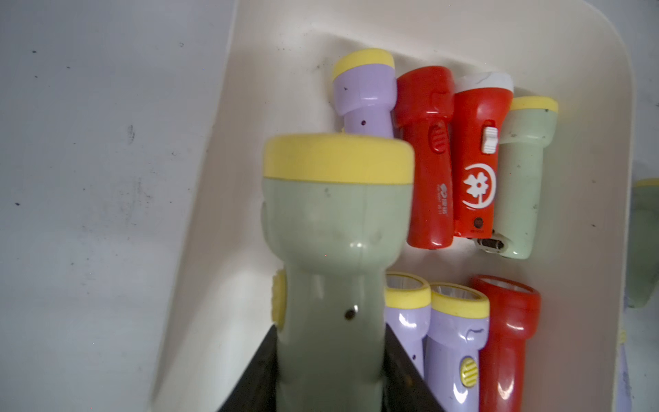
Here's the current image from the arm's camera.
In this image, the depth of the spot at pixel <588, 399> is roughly 14.5 centimetres.
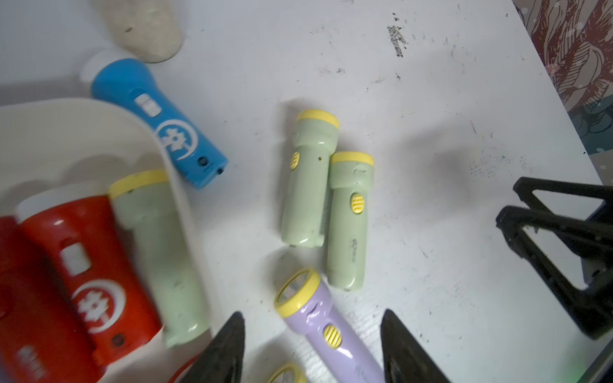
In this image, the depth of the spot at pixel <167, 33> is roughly 21.2 centimetres.
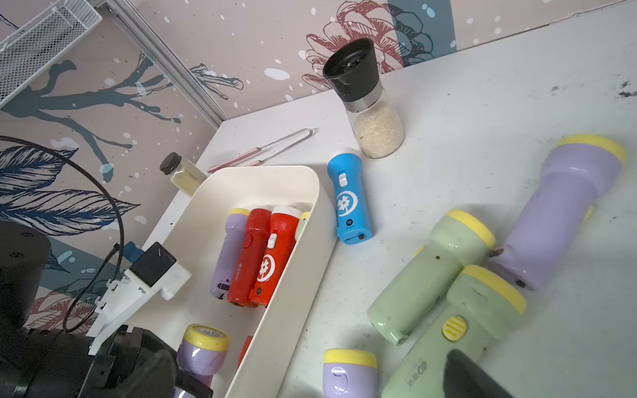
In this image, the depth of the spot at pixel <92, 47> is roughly 58.4 centimetres.
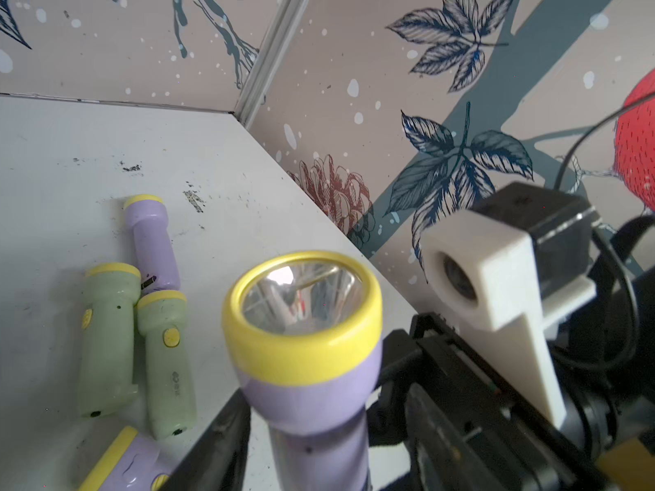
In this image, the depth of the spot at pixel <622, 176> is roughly 47.0 centimetres.
